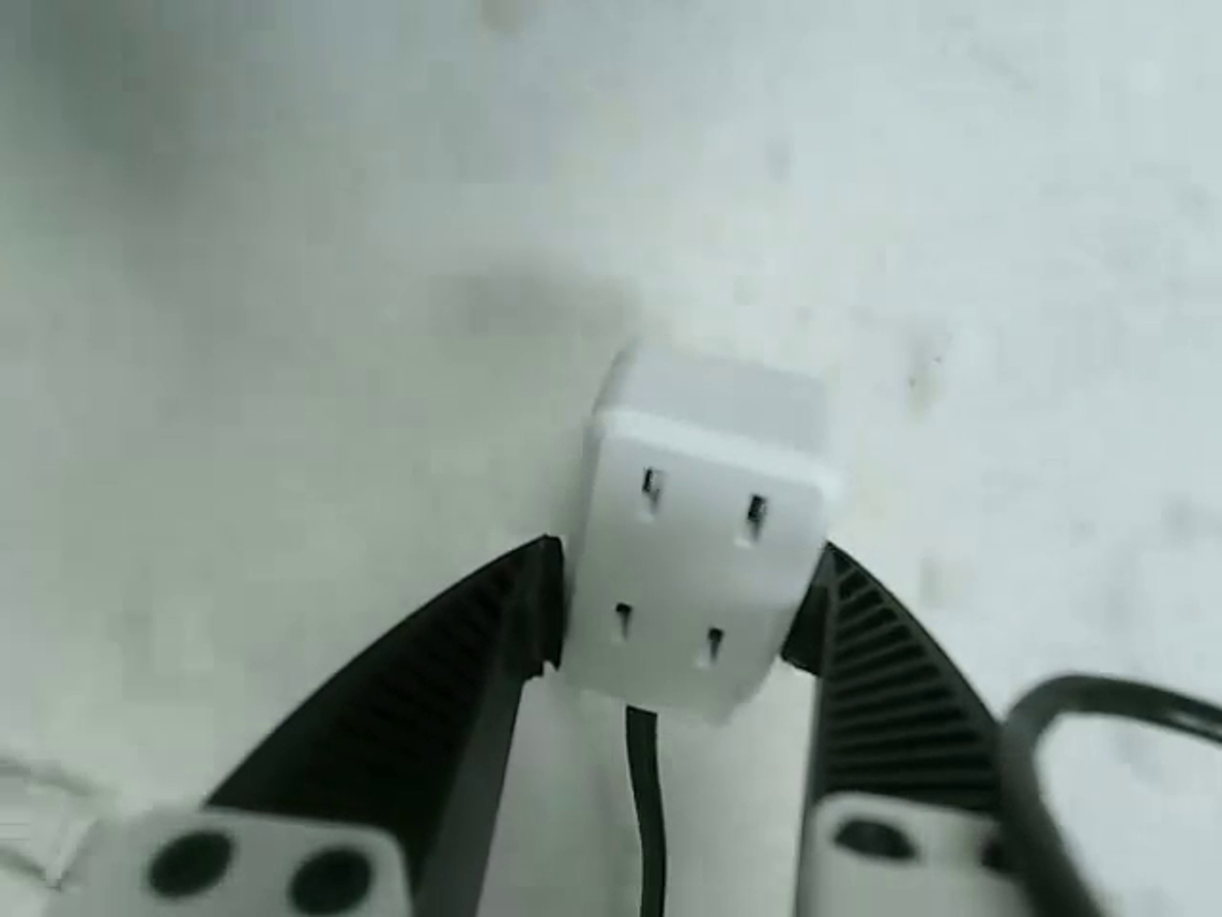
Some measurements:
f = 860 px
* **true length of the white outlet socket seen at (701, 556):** 2 inches
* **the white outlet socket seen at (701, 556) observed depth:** 5 inches
